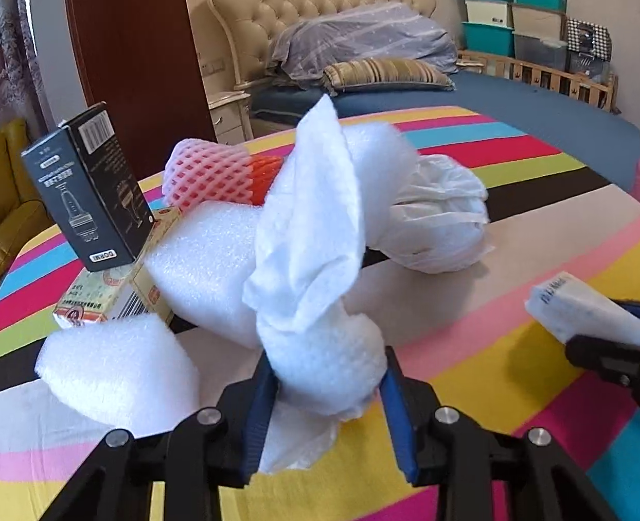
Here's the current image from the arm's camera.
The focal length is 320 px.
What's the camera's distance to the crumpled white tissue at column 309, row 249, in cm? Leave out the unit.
9.5
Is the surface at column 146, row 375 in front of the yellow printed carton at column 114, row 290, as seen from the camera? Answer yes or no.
yes
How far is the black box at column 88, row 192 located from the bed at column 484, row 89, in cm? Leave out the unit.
166.6
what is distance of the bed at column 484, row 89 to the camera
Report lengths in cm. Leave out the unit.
125.1
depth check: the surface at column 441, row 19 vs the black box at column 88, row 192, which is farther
surface at column 441, row 19
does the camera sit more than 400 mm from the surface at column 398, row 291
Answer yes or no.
no
